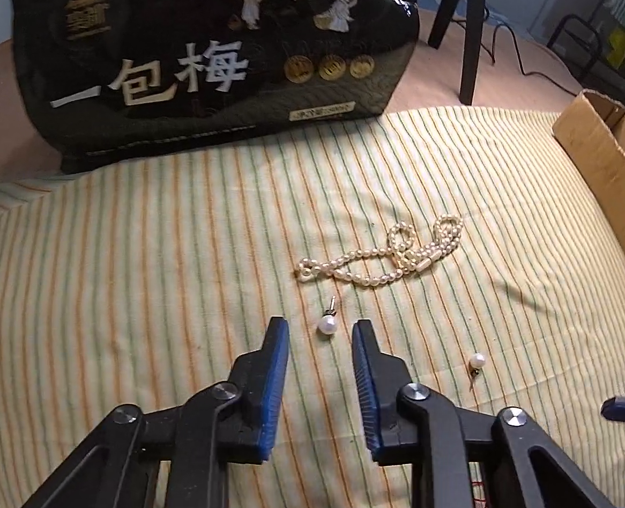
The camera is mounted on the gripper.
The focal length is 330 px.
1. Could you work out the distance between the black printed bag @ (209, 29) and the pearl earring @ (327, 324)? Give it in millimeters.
My estimate is 160 mm.
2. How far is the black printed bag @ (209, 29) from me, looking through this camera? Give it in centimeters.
Depth: 13.7 cm.
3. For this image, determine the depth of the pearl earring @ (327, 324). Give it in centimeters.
It's 14.7 cm away.
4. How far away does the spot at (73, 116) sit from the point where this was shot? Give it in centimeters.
It's roughly 13.4 cm from the lens.
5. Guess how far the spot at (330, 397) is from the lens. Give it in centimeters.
Roughly 13.7 cm.
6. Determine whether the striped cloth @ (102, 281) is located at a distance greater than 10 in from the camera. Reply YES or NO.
NO.
